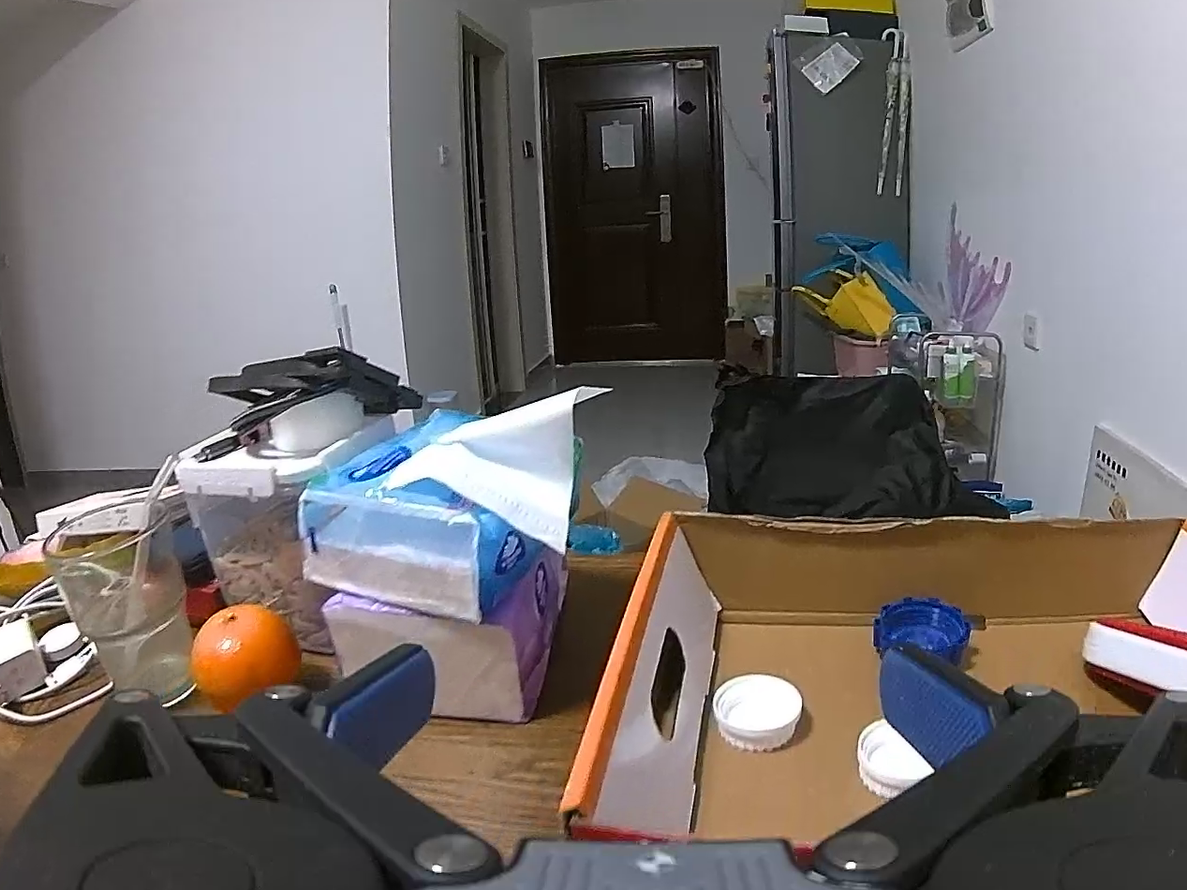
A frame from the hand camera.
Which way would a fan aimed from the white bottle cap at <758, 712> at the orange at <248, 648> push the air, right or left as seen by the camera? -> left
To check whether a tray fits between them, you run a ruler from the white bottle cap at <758, 712> toward the orange at <248, 648>. Which way in the picture does it point, right or left? -> left
